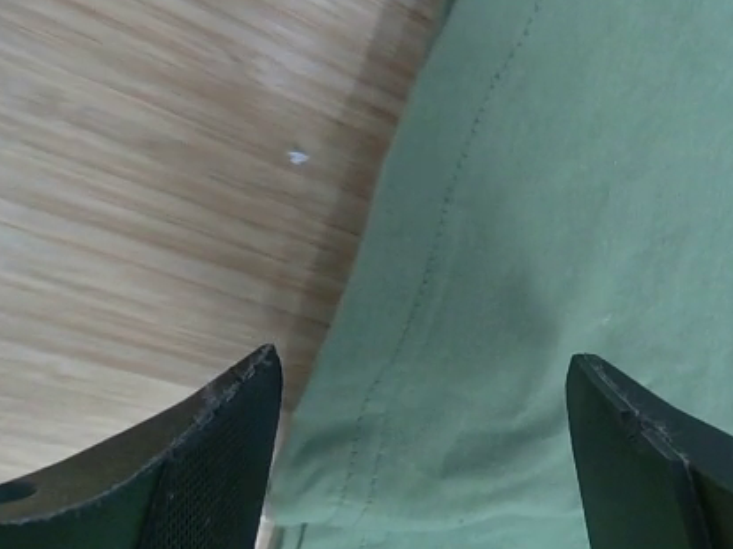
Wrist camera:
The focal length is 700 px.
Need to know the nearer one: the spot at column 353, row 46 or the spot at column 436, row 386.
The spot at column 353, row 46
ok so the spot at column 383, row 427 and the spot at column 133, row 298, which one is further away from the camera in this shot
The spot at column 383, row 427
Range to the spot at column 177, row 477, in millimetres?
About 91 millimeters
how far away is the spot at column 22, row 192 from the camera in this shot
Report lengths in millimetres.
About 139 millimeters
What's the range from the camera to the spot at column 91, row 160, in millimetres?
About 140 millimeters
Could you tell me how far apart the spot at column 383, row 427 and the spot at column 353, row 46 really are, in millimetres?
About 91 millimeters
